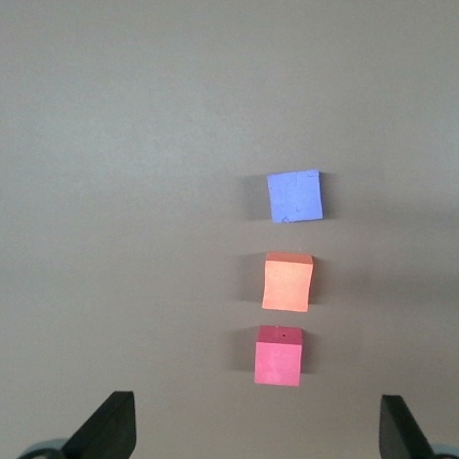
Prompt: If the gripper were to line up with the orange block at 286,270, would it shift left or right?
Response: Right!

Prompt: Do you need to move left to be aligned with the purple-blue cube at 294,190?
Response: No.

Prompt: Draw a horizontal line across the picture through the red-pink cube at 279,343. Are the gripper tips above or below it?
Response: In the picture, the gripper tips are below the red-pink cube at 279,343.

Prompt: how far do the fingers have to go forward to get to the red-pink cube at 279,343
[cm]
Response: Around 37.4 cm forward.

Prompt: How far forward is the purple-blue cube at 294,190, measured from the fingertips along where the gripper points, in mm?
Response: Roughly 350 mm.

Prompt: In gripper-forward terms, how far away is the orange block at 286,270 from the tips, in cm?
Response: 36.1 cm forward.

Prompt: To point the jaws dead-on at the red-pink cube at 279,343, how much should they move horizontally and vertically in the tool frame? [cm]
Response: Move 0.3 cm right and 7.7 cm down.

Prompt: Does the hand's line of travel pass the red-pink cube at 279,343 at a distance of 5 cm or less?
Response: No.

